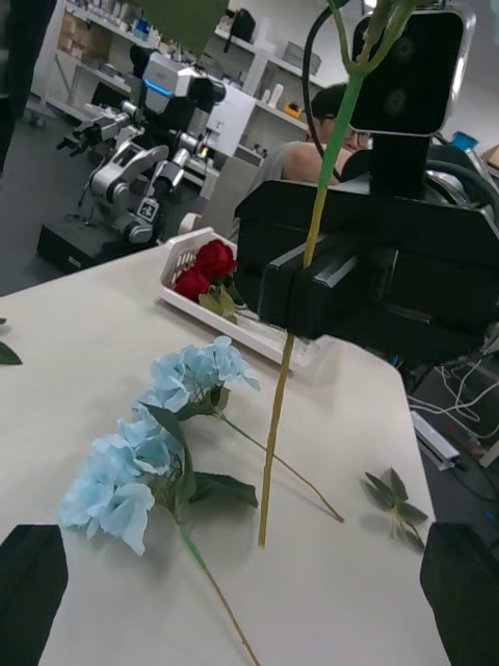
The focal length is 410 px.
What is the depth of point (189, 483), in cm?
37.6
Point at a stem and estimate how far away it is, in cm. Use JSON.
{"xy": [184, 533], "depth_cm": 39.2}
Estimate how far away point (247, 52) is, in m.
4.778
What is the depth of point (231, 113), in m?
2.965
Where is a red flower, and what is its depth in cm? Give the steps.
Pixel: (212, 260)
Edge pixels: (202, 273), (229, 247)
Size in the image = sqrt((229 - 202)**2 + (273 - 247)**2) = 37 px
Actual size ~ 8.2 cm
Distance = focal length * actual size / size in the image = 410 * 8.2 / 37 = 90.9 cm
